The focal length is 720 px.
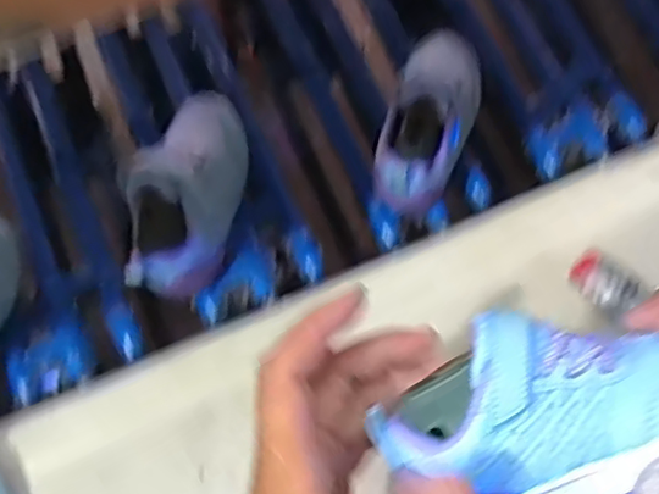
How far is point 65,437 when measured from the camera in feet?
1.49

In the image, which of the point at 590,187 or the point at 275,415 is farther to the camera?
the point at 590,187

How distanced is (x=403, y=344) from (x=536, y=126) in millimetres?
306

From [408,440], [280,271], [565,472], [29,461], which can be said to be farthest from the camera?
[280,271]

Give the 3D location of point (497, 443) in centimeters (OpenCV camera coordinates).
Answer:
(6.6, 7.7, 27.0)

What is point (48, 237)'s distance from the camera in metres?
0.57

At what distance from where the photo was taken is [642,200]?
46.3 centimetres

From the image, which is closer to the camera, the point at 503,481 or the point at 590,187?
the point at 503,481

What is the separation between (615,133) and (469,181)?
0.13 metres

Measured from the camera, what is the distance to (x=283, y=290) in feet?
1.80

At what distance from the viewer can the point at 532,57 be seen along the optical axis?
0.60 meters

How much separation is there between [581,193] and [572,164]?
77mm

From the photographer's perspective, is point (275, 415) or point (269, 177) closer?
point (275, 415)

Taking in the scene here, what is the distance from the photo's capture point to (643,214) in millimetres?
461

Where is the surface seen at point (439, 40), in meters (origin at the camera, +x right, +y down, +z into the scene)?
(0.087, -0.156, 0.558)

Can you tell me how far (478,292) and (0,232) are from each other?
1.143ft

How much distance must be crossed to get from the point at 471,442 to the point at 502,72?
41.2 cm

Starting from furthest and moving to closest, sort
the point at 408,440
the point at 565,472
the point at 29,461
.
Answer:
the point at 29,461 > the point at 408,440 > the point at 565,472

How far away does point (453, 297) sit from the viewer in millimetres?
465

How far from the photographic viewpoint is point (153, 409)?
460 mm

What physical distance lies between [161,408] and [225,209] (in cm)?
15.3

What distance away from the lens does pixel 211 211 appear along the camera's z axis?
1.746 ft

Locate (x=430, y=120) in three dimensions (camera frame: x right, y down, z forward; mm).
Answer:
(72, -87, 502)
